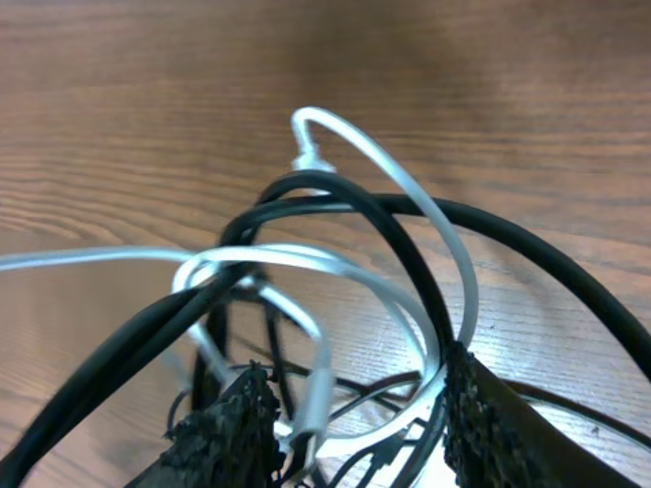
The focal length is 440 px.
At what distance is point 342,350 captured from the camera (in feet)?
1.031

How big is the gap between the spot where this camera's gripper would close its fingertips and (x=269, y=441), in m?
0.019

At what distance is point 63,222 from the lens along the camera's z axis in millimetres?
447

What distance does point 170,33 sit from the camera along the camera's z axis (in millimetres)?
358

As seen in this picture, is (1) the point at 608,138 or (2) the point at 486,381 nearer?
(2) the point at 486,381

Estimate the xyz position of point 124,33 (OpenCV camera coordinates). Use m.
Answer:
(-0.172, -0.181, 0.382)

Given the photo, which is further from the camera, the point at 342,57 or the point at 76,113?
the point at 76,113

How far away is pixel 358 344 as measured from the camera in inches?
12.11

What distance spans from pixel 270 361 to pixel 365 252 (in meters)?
0.117

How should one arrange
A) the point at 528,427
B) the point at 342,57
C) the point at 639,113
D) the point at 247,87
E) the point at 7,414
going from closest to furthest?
the point at 528,427 < the point at 639,113 < the point at 342,57 < the point at 247,87 < the point at 7,414

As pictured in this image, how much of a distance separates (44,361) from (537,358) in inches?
19.40

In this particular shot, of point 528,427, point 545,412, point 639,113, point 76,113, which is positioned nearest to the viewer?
point 528,427

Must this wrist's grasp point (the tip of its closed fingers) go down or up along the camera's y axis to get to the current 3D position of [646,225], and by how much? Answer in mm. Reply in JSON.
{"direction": "up", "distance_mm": 44}

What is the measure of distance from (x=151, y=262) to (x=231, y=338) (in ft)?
0.342

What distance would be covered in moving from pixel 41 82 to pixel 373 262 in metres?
0.384

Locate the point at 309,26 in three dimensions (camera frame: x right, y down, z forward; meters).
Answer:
(-0.010, -0.149, 0.300)

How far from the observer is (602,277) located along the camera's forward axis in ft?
0.766

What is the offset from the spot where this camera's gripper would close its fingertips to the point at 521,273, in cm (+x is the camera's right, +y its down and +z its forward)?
(11.1, -1.7, 15.8)

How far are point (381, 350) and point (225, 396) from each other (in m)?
0.231

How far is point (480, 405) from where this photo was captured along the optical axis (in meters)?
0.074

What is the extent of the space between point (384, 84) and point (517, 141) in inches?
3.55

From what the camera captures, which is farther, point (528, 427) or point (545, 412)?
point (545, 412)

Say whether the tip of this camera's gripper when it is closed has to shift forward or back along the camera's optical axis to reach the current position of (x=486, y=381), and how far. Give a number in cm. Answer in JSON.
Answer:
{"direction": "back", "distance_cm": 1.7}

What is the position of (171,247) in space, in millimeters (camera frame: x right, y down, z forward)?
(-131, 3, 381)

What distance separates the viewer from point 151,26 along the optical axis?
366 millimetres

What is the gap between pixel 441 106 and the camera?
0.867ft

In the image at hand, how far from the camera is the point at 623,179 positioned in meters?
0.224
